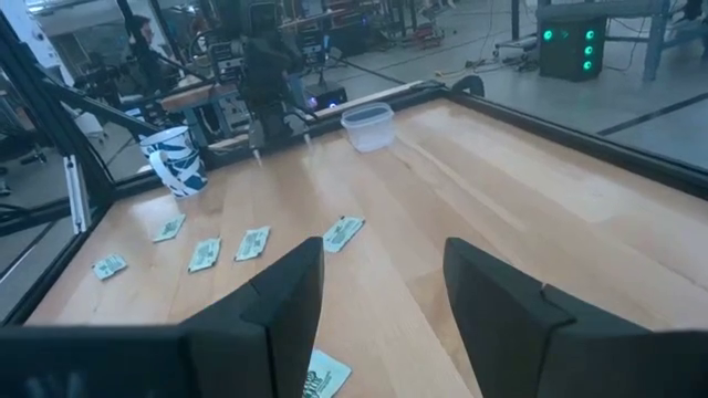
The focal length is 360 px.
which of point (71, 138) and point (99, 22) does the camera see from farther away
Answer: Point (99, 22), I'd say.
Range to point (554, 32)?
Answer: I'd say 307 cm.
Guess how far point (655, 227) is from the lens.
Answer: Approximately 31 cm.
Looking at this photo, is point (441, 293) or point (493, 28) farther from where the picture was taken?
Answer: Farther: point (493, 28)
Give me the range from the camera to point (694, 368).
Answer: Approximately 4 cm.
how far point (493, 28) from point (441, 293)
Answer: Just about 493 cm.
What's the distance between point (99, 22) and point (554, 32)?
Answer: That's roughly 411 cm.
